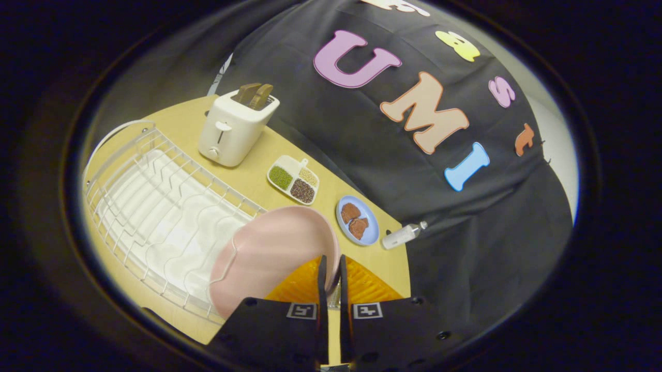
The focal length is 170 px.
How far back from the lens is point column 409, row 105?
The depth is 548 millimeters.

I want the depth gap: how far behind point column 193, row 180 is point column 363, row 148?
Looks like 437 millimeters.

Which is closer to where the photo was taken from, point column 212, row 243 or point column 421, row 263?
Looks like point column 212, row 243.

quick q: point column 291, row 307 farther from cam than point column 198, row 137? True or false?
false

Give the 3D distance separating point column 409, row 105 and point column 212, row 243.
That's roughly 795 millimeters.

